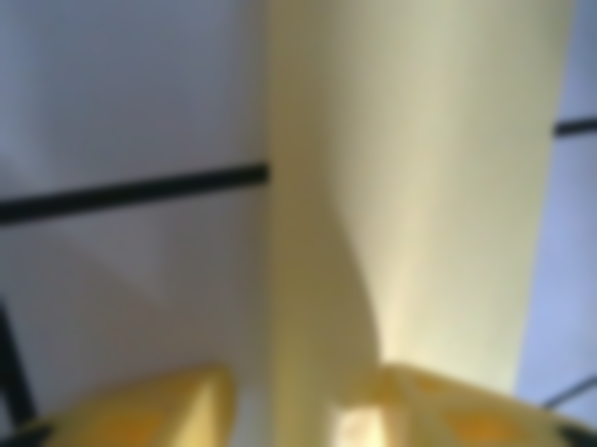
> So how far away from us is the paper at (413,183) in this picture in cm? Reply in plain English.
That's 9.9cm.
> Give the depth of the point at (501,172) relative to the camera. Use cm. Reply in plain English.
It's 11.3cm away.
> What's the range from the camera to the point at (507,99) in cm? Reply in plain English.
10.8cm.
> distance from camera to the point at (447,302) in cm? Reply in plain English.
I'd estimate 11.4cm.
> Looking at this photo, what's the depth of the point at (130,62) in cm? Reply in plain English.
Around 7.0cm.
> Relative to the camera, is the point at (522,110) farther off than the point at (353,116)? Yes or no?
yes
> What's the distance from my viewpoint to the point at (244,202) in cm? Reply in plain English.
It's roughly 8.4cm from the lens.
